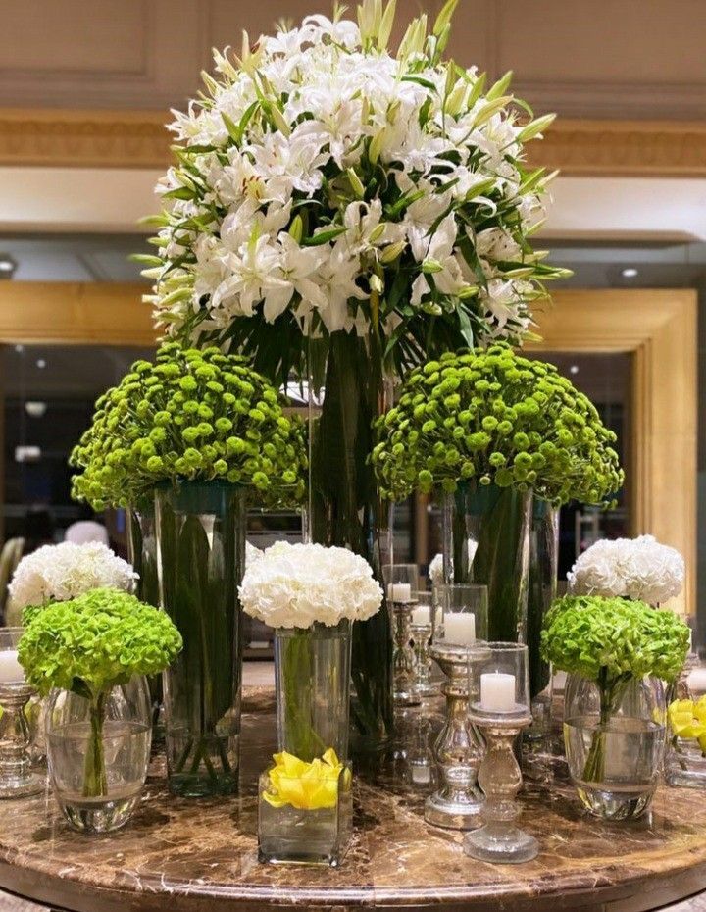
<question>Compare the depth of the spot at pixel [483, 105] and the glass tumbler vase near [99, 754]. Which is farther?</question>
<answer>the spot at pixel [483, 105]</answer>
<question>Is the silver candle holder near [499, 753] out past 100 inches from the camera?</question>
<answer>no</answer>
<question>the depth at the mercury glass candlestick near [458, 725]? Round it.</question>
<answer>197 centimeters</answer>
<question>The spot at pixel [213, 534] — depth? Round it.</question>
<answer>202 centimeters</answer>
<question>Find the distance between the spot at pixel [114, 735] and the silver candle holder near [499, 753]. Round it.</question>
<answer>47 centimeters</answer>
